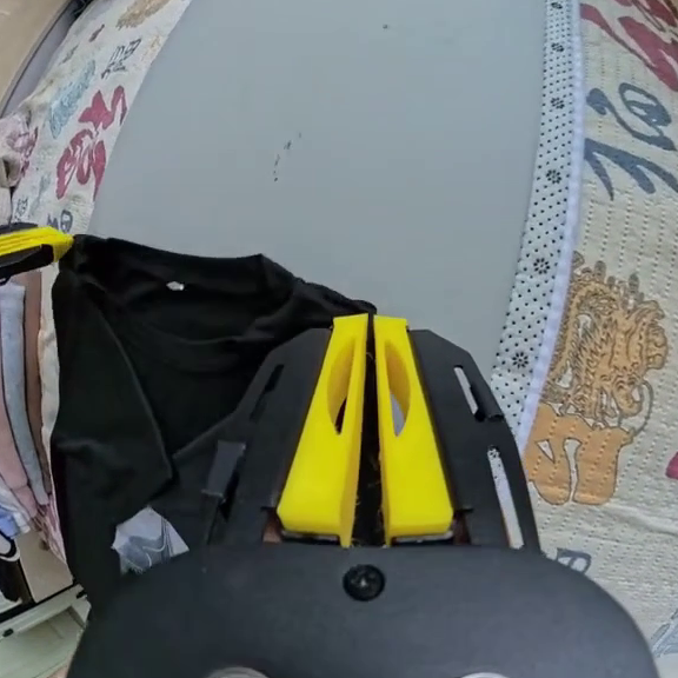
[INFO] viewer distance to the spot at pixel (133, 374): 38.8 centimetres.
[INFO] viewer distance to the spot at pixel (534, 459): 26.0 centimetres.
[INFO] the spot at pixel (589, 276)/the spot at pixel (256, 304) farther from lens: The spot at pixel (256, 304).
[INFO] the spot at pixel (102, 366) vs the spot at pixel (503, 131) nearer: The spot at pixel (503, 131).
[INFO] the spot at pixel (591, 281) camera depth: 23.8 centimetres.
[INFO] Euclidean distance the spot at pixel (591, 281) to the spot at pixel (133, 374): 52.4 centimetres.
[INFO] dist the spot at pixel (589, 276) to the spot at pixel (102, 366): 60.2 centimetres.
